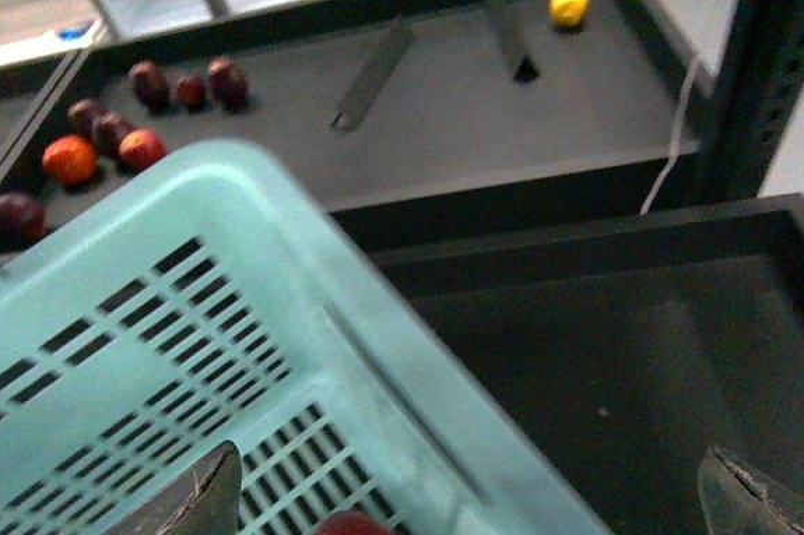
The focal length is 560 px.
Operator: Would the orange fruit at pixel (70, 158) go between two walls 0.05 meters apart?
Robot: No.
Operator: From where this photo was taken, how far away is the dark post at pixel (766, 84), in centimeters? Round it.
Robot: About 54 centimeters.
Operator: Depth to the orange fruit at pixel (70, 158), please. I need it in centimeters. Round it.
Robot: About 100 centimeters.
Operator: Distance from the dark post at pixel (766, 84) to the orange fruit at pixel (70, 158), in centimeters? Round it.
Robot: About 109 centimeters.
